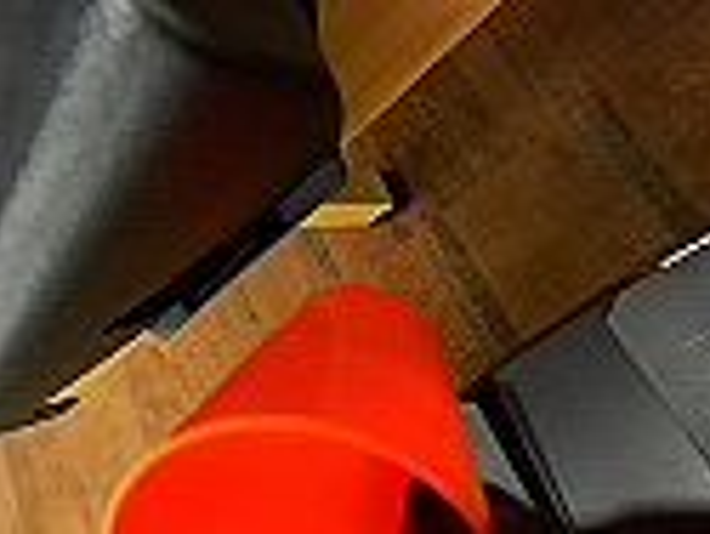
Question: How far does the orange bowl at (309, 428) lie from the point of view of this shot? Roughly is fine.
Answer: 4 in from the camera.

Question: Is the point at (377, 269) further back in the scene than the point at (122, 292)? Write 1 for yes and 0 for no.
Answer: 1

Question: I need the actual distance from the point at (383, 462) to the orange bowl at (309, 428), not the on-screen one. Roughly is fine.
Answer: Somewhere around 2 in.

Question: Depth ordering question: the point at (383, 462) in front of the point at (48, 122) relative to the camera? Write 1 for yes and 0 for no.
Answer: 0

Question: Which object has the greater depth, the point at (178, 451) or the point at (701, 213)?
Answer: The point at (701, 213) sits farther back.

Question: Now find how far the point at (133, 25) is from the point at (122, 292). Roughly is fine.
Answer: Best guess: 3 in.

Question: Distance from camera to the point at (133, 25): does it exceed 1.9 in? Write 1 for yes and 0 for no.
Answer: 1

